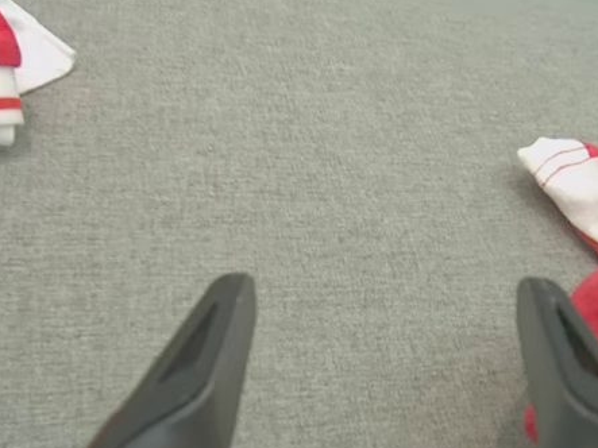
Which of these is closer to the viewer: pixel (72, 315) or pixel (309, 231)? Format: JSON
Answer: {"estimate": "pixel (72, 315)"}
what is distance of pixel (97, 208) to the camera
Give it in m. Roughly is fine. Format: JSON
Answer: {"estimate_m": 0.21}
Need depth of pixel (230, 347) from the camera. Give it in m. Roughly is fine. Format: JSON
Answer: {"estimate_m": 0.09}
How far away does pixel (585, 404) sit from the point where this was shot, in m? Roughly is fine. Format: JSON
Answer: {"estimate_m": 0.08}
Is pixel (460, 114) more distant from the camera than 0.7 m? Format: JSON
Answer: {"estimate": false}
